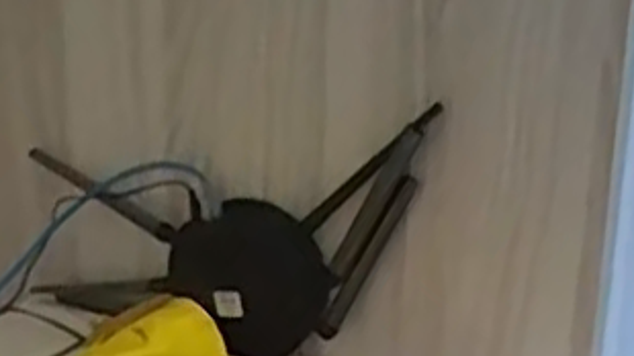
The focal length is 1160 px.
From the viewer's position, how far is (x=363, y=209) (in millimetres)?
773

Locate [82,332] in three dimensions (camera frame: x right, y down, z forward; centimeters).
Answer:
(-16.9, 11.2, 85.1)

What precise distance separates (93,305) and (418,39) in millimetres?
353

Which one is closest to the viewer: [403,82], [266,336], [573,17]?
[573,17]

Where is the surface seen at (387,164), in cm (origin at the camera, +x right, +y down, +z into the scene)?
(4.6, -0.9, 75.5)

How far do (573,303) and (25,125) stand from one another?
17.27 inches

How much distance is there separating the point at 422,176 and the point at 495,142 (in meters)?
0.058

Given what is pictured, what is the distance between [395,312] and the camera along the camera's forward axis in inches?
31.00

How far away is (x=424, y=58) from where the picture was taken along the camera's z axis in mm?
724

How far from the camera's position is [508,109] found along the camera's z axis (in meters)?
0.706

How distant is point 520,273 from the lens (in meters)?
0.745

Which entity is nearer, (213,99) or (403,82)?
(403,82)

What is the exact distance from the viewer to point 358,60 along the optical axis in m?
0.753

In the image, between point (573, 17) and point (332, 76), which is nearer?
point (573, 17)

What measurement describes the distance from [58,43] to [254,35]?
6.62 inches

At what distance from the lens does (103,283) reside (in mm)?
896

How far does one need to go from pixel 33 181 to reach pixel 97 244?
0.082 meters

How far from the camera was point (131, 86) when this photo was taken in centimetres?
85.3

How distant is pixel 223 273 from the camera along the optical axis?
0.827 meters

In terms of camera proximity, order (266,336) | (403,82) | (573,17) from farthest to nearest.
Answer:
1. (266,336)
2. (403,82)
3. (573,17)

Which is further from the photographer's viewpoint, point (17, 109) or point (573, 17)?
point (17, 109)

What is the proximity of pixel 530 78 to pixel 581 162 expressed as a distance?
0.060 m

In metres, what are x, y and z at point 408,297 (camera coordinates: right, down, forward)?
(0.061, 0.081, 0.781)
